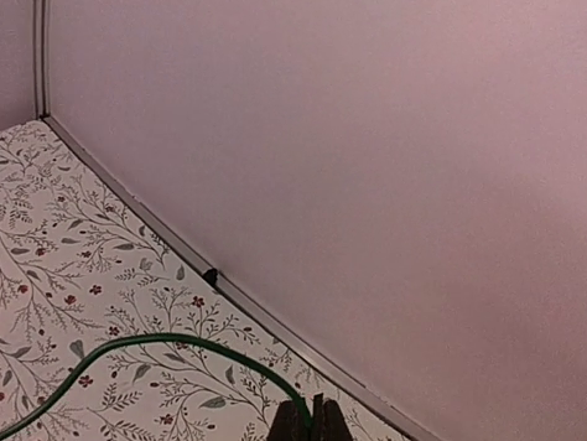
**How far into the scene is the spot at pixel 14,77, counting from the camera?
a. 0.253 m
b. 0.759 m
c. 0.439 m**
b. 0.759 m

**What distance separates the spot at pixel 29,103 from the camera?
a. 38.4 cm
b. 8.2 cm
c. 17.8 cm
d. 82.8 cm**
d. 82.8 cm

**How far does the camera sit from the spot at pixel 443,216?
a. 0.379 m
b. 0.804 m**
a. 0.379 m

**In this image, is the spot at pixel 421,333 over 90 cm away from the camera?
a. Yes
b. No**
b. No

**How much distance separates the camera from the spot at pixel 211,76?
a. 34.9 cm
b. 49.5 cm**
b. 49.5 cm

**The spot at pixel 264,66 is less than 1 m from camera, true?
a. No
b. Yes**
b. Yes

